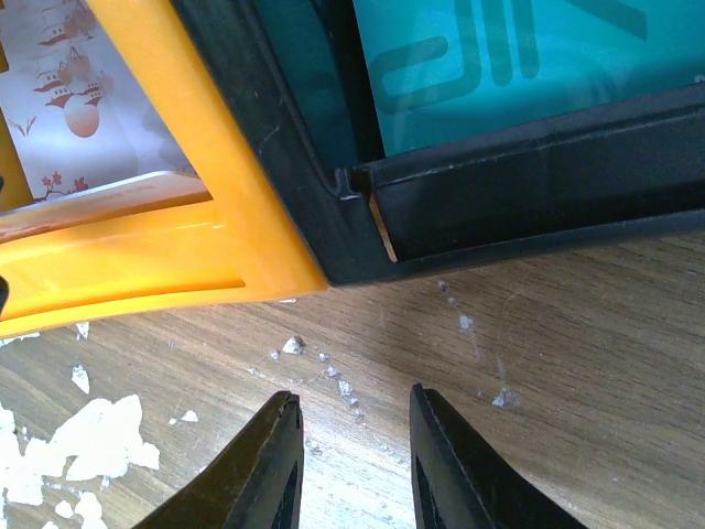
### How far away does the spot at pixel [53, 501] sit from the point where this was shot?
0.155m

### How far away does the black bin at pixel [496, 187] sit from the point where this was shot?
0.072m

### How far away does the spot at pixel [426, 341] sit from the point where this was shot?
0.117m

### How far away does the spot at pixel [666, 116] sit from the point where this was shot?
0.063m

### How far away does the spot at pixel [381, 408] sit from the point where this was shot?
0.120m

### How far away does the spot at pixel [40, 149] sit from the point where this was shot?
0.134m

